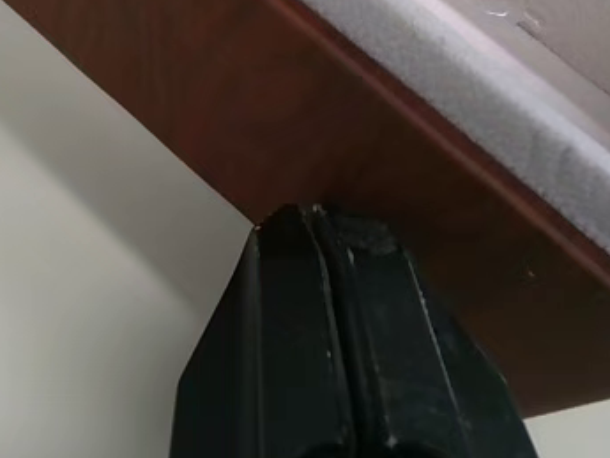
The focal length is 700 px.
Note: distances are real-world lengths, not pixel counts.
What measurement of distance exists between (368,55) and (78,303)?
61 millimetres

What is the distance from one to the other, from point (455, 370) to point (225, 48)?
4.9 cm

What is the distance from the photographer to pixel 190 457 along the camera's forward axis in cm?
5.9

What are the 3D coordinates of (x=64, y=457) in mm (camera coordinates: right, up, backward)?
(-35, -33, -101)

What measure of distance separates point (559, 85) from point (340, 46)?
0.08m

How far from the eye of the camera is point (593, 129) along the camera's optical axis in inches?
5.81

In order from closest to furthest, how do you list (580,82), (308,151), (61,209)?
1. (308,151)
2. (61,209)
3. (580,82)

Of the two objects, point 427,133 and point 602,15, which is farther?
point 602,15

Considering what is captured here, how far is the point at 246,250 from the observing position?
0.267ft

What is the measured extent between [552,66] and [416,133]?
82 millimetres

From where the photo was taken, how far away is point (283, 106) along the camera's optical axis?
8.9cm

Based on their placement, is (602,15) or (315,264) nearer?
(315,264)

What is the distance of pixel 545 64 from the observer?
0.15 metres

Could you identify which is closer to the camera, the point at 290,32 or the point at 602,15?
the point at 290,32

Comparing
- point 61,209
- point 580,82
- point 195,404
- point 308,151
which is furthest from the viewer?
point 580,82

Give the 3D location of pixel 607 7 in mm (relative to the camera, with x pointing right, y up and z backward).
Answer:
(57, 42, -133)

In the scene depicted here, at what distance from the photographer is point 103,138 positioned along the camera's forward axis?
120 millimetres

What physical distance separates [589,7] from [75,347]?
0.11 metres

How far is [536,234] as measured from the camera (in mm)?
78

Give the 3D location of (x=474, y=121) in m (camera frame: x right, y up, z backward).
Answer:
(0.018, 0.012, -0.077)

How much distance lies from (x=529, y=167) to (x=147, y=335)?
0.209 feet

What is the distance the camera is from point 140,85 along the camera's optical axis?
0.366 feet

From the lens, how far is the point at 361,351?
6.5 centimetres
